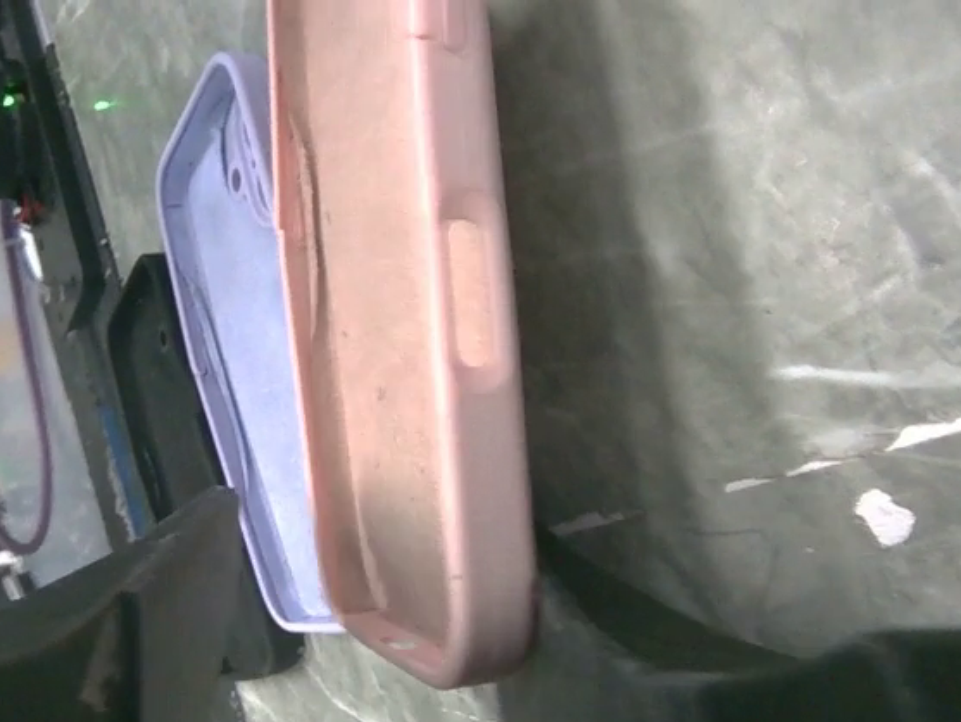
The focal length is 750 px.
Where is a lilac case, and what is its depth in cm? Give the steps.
Pixel: (218, 223)
Endpoints: (204, 71), (276, 621)
Apparent size = √((276 - 204)² + (621 - 71)²) = 555 px
Actual size ≈ 15.6 cm
Distance from the camera = focal length × actual size / apparent size = 750 × 15.6 / 555 = 21.1 cm
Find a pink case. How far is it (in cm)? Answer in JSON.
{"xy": [359, 289], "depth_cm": 13.1}
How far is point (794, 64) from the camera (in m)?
0.092
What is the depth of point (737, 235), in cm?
10.2
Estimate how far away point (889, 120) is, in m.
0.085
